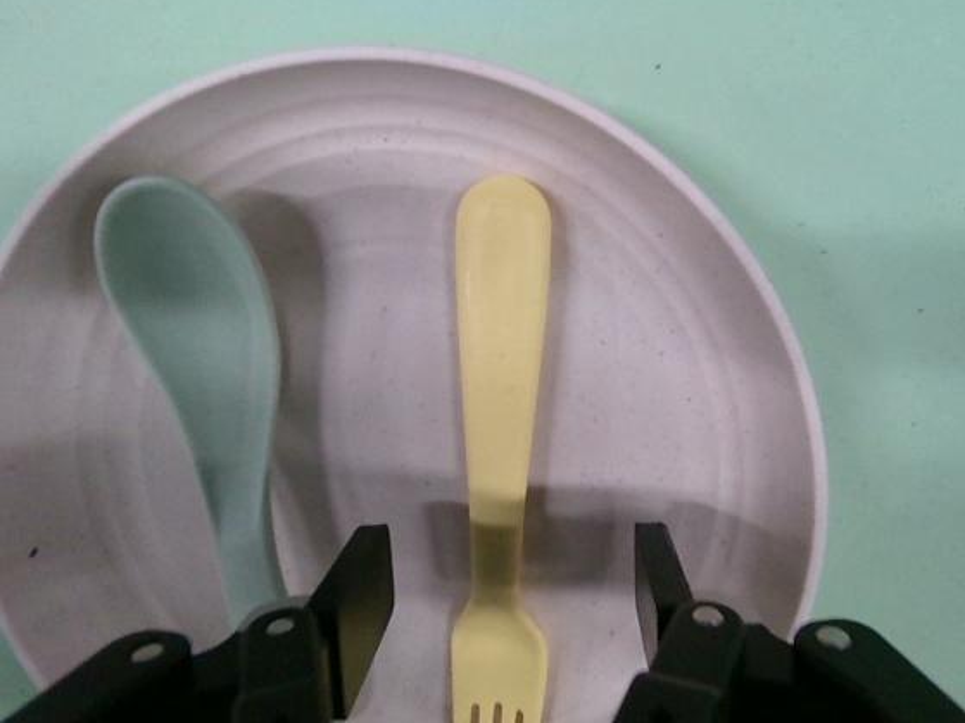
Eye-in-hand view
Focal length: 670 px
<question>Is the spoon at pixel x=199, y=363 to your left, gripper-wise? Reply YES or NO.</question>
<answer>YES</answer>
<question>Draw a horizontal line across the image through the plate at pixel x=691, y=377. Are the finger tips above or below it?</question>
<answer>below</answer>
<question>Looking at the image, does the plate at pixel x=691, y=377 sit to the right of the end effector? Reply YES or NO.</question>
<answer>YES</answer>
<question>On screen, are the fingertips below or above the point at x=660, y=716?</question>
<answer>above</answer>
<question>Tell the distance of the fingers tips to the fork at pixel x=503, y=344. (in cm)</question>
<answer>5.4</answer>
